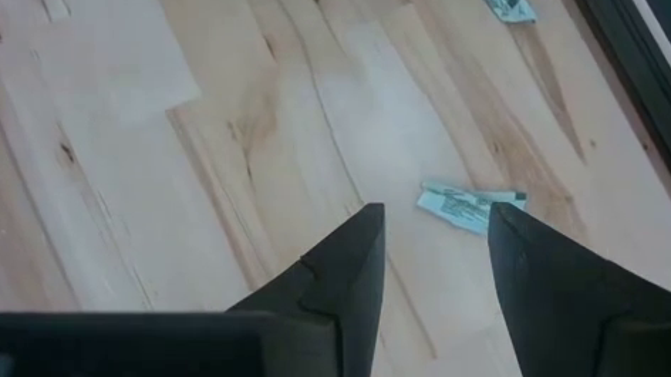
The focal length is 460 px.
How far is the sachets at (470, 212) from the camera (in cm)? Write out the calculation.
Real size ~ 2.2 cm
Edge pixels: (468, 230), (473, 191)
Size in pixels = sqrt((473 - 468)**2 + (230 - 191)**2) = 39 px
Distance from the camera = focal length * real size / size in pixels = 460 * 2.2 / 39 = 25.9 cm
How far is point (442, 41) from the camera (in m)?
0.272
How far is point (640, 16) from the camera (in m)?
0.267
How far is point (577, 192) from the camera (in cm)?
26.8
